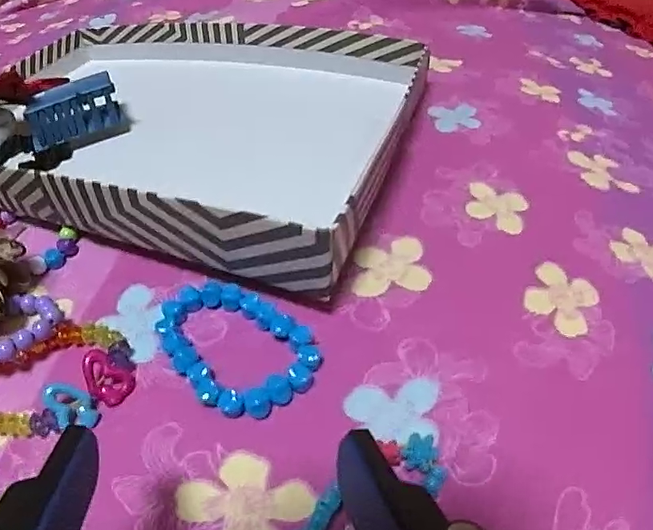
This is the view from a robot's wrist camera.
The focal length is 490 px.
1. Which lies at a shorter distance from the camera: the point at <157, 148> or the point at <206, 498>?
The point at <206, 498>.
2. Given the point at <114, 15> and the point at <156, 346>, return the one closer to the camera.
The point at <156, 346>.
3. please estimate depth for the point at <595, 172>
0.280 metres.
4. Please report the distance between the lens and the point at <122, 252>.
0.230 metres.
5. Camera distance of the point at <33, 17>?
0.633 metres.
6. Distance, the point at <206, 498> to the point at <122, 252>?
0.135 metres.
